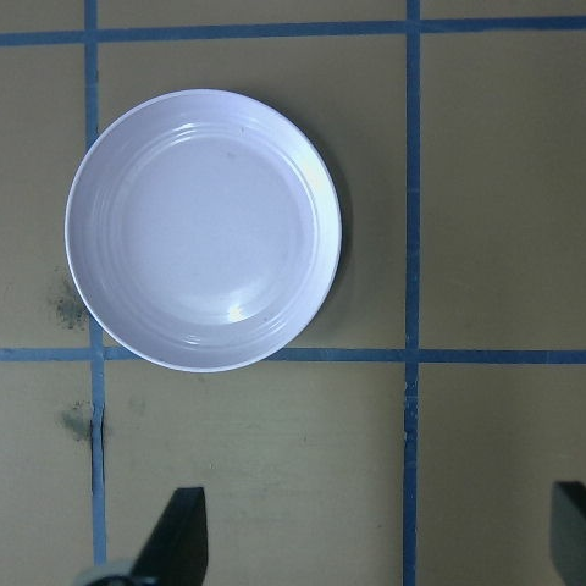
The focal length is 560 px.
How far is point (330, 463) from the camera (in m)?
0.425
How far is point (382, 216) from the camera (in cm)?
41.5
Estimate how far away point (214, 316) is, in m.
0.424
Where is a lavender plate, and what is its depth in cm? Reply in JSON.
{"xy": [203, 227], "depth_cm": 42.1}
